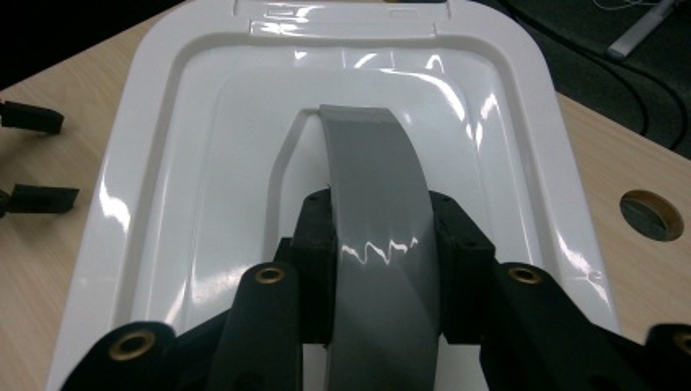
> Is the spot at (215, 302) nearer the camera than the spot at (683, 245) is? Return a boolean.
True
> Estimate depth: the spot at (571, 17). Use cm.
149.0 cm
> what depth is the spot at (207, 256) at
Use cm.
12.4 cm
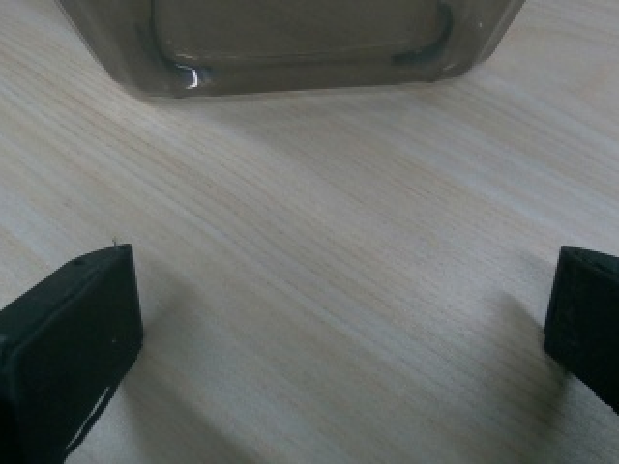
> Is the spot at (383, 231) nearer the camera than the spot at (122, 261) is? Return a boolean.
False
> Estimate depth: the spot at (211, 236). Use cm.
10.9 cm
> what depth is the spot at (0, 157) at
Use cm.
12.1 cm
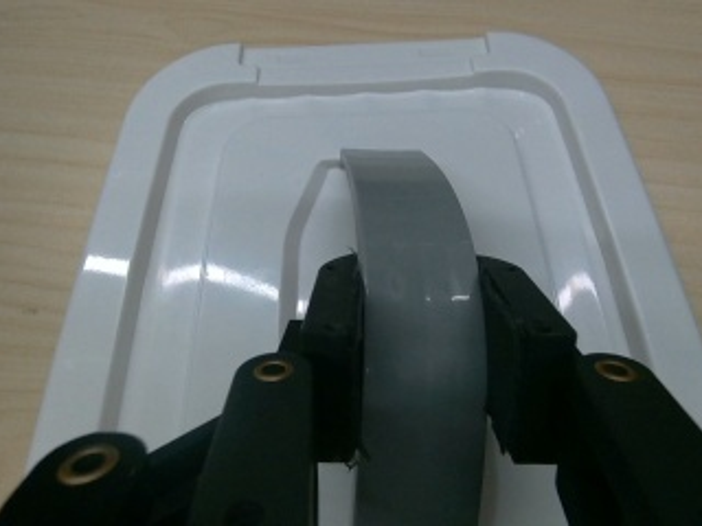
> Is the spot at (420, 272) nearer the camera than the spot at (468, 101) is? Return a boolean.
True
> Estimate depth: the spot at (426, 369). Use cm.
8.1 cm
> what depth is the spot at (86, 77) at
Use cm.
20.0 cm
